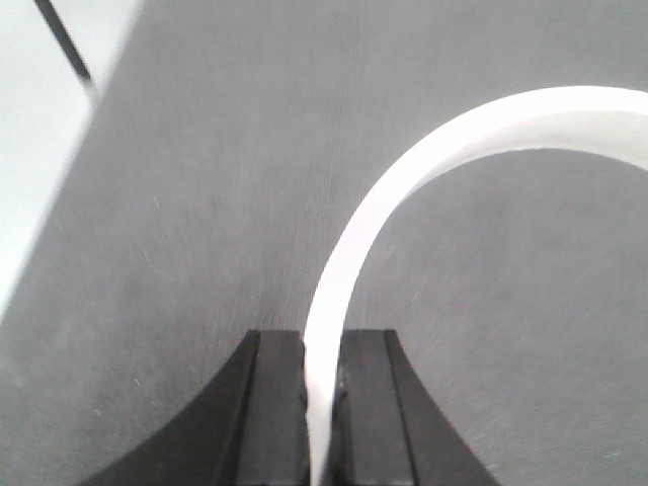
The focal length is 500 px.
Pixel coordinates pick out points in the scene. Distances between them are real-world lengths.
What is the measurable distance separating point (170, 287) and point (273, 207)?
0.092 meters

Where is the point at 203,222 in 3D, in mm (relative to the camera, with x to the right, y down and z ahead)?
(-79, 3, 372)

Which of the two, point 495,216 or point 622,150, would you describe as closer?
point 622,150

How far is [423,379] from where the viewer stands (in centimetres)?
29.2

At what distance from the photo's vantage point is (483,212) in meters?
0.349

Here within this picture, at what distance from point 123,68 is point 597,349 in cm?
45.3

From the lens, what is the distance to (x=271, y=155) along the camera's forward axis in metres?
0.403

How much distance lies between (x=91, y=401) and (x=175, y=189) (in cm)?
16.1

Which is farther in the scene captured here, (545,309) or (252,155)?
(252,155)

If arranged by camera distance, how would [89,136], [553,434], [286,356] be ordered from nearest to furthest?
[286,356] < [553,434] < [89,136]

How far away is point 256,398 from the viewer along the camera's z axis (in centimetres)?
8.6

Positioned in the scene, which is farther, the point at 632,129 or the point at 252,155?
the point at 252,155

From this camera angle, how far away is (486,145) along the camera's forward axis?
0.127 meters

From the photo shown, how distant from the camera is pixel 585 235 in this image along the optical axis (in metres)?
0.332

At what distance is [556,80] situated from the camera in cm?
41.5

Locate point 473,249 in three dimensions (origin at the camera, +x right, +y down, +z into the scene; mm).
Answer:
(107, 21, 333)

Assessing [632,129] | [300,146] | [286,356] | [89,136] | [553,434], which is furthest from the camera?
[89,136]

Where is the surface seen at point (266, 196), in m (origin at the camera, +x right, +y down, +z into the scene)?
(-0.033, -0.016, 0.379)

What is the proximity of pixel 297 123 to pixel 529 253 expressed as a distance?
206 mm

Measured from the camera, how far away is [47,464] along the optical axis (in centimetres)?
28.8

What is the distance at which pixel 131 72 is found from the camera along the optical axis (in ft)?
1.581

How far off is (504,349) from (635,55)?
29.2 centimetres

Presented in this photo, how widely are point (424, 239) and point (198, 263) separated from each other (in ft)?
0.514
